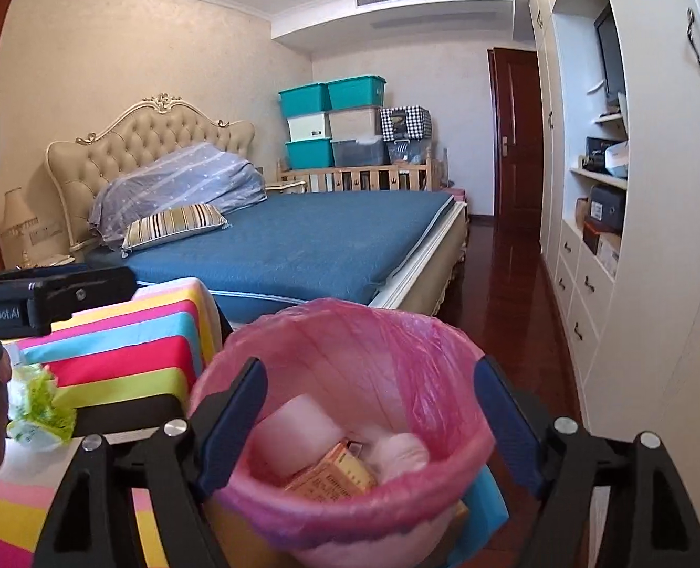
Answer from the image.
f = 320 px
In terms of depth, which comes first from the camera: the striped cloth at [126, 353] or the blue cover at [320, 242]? The striped cloth.
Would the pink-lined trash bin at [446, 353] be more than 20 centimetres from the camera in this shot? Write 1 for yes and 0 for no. 1
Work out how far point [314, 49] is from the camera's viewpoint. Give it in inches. 139.3 inches.
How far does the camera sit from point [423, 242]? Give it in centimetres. 132.6 centimetres.
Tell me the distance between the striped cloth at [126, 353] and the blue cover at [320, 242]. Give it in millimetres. 853 millimetres.
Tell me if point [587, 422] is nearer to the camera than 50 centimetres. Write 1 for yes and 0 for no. 0
